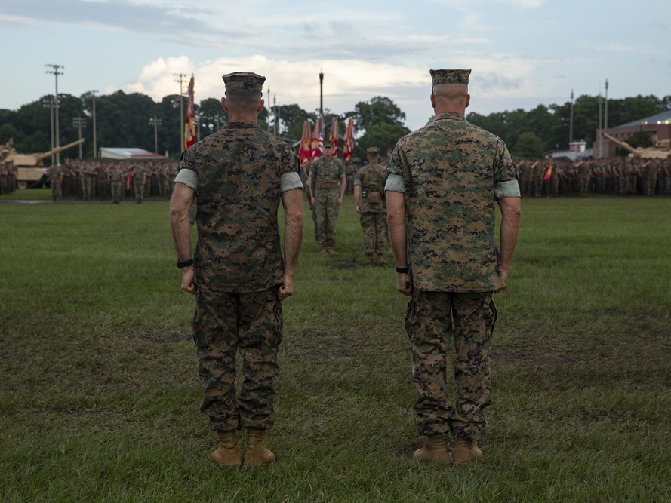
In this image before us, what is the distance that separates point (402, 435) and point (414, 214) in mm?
1330

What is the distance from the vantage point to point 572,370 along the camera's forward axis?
6080 millimetres

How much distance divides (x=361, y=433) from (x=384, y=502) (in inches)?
41.3

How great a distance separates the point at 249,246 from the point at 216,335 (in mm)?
489

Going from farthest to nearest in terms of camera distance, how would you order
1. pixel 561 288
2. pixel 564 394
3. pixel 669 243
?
1. pixel 669 243
2. pixel 561 288
3. pixel 564 394

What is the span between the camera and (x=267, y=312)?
4.06 m

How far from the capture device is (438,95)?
13.5 ft

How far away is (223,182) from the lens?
3.98m

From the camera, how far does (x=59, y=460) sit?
4039 millimetres

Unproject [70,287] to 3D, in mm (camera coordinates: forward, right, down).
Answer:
(10018, -3376, 462)

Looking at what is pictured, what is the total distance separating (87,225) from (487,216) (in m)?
18.0

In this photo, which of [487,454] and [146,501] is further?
[487,454]

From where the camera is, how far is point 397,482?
379cm

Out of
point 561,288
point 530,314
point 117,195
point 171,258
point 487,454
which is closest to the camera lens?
point 487,454

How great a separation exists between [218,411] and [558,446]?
1882 millimetres

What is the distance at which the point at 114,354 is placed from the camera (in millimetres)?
6600

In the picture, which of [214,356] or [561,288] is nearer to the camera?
[214,356]

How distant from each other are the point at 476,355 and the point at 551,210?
23664 mm

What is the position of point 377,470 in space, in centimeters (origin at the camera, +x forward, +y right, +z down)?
(397, 21, 111)

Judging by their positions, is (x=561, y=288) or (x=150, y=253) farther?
(x=150, y=253)

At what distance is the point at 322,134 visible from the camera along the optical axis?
88.4 ft

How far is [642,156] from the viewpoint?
5261 cm

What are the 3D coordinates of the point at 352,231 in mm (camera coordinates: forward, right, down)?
(17904, 396, -448)
